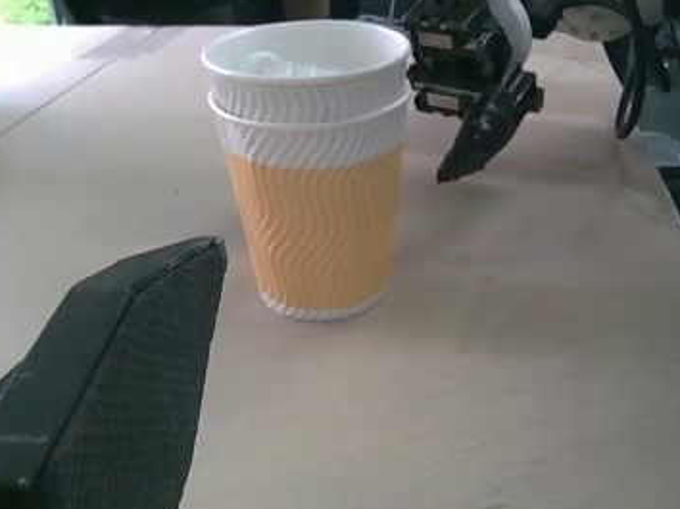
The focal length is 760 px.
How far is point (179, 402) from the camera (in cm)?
8.4
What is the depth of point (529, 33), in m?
0.392
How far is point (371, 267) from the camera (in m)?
0.290
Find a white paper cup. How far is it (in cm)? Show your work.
Position in the image: (329, 85)
Edge pixels: (210, 72), (406, 72)
Apparent size = 406 − 210 = 196 px
True size ≈ 6.7 cm
Distance from the camera = focal length × true size ÷ apparent size = 760 × 6.7 ÷ 196 = 26.0 cm
